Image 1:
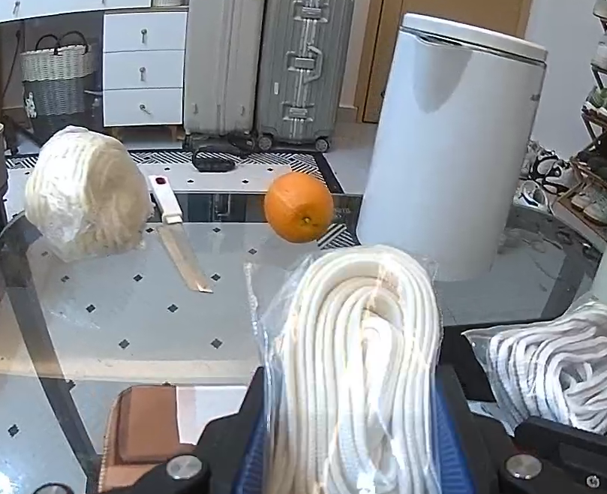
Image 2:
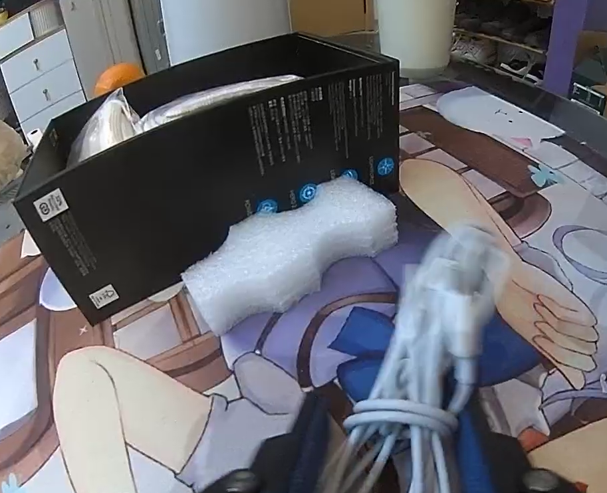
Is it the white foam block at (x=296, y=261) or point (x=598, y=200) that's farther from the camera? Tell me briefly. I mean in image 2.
The farther one is point (x=598, y=200).
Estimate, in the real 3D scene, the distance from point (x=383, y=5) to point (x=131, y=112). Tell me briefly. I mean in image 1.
About 1.33m.
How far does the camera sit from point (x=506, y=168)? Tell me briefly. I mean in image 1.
0.37m, roughly.
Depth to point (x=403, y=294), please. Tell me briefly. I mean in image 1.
About 0.13m.
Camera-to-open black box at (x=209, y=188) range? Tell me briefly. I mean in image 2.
About 0.17m.
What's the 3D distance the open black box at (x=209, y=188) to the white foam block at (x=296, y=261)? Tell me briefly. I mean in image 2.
approx 0.05m
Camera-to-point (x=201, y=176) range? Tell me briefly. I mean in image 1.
Close to 1.63m.
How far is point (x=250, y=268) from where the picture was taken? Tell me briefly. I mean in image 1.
Roughly 0.37m from the viewpoint.
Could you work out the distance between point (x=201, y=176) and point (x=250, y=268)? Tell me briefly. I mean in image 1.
About 1.33m.
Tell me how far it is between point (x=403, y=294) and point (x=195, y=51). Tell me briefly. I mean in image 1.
Just about 1.79m.
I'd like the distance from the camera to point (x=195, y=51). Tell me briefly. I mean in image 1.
The camera is 1.67m from point (x=195, y=51).
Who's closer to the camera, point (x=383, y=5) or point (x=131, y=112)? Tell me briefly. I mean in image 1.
point (x=131, y=112)
